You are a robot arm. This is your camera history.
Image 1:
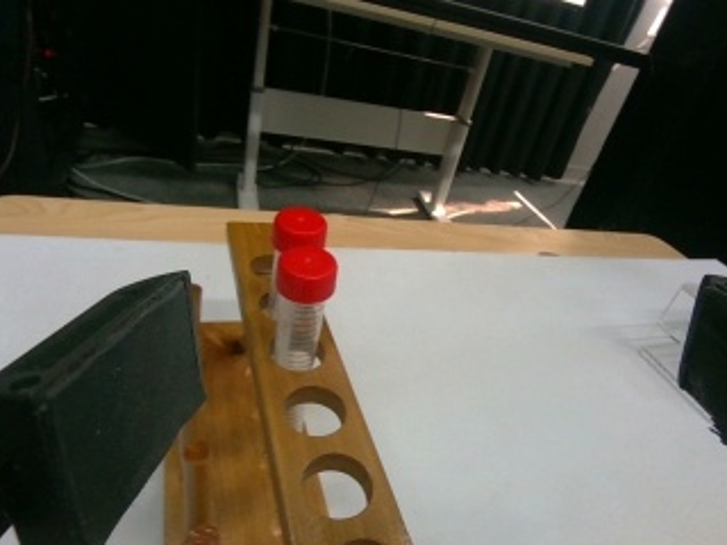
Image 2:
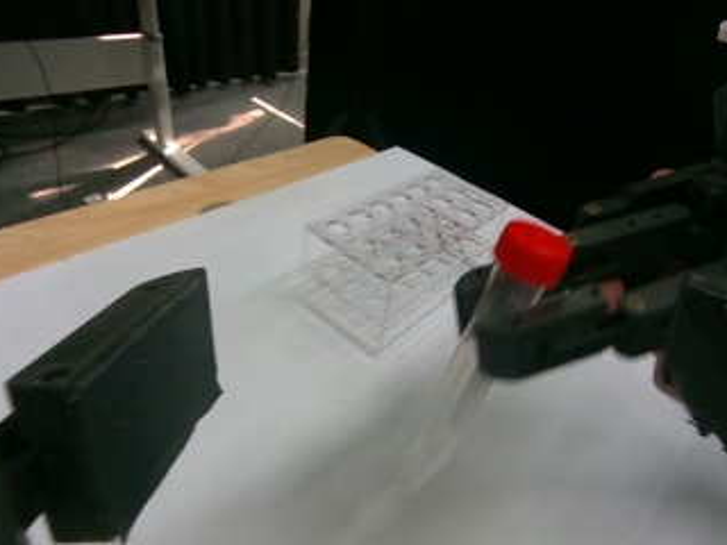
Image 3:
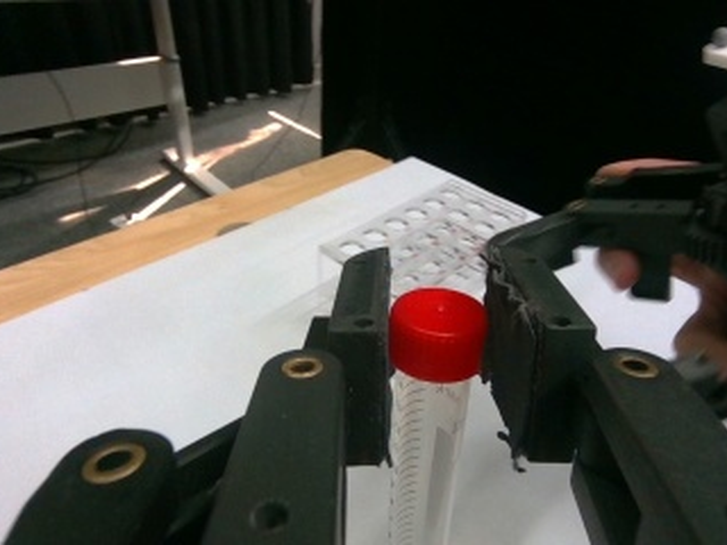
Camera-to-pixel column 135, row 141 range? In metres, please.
2.00
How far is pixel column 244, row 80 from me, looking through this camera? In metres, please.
2.35
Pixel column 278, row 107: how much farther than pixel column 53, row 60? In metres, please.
0.61
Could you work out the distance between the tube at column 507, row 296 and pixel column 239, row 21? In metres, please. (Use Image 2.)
2.47
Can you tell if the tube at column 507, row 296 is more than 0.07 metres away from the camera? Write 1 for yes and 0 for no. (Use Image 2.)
1
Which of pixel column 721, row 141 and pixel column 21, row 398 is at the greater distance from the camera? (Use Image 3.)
pixel column 21, row 398
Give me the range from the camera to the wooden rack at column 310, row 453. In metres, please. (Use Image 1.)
0.16
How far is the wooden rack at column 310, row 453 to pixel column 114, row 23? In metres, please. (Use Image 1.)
1.84
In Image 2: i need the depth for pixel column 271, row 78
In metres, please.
2.55
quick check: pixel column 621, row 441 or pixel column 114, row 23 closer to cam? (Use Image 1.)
pixel column 621, row 441
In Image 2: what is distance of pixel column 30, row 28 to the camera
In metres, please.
1.72
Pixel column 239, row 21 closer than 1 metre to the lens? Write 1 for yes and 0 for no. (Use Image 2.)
0
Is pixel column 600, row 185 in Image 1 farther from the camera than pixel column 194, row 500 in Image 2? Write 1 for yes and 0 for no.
1
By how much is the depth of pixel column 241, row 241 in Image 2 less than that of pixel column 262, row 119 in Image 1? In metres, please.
1.25
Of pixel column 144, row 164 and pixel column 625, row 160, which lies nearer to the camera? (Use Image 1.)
pixel column 625, row 160
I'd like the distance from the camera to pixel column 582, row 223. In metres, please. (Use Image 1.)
1.62
